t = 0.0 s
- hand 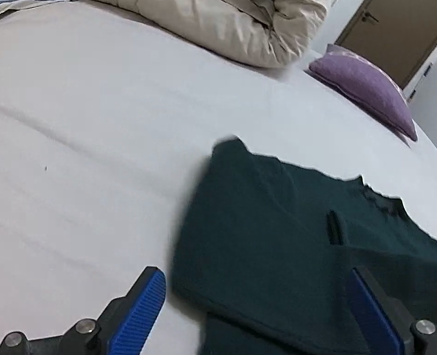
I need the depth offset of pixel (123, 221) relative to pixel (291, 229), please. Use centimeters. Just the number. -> -3.9
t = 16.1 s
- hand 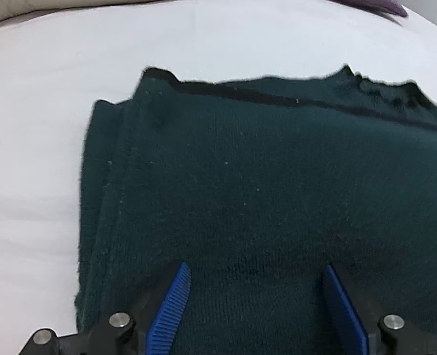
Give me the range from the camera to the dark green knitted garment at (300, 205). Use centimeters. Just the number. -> 12.8
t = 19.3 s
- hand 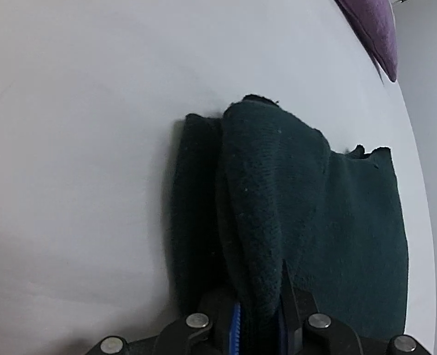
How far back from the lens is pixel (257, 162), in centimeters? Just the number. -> 11.0
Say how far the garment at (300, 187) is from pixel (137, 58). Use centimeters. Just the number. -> 10.2
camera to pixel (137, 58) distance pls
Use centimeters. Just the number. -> 12.4
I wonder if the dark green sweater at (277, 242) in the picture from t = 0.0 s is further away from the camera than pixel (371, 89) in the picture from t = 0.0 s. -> no
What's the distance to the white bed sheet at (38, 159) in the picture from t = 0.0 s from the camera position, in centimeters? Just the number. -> 20.7
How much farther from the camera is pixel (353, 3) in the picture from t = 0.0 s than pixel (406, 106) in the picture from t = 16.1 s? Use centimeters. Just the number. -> 178.0
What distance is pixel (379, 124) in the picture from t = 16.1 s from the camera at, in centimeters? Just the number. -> 17.9
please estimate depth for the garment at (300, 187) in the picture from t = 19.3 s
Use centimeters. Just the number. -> 13.5
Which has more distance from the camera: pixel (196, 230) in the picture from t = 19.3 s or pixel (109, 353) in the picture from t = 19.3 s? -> pixel (196, 230) in the picture from t = 19.3 s
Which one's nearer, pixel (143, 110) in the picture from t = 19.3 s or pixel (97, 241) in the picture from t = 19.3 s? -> pixel (97, 241) in the picture from t = 19.3 s
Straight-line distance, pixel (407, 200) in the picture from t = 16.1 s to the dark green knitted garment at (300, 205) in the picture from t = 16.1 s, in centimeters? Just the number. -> 6.4
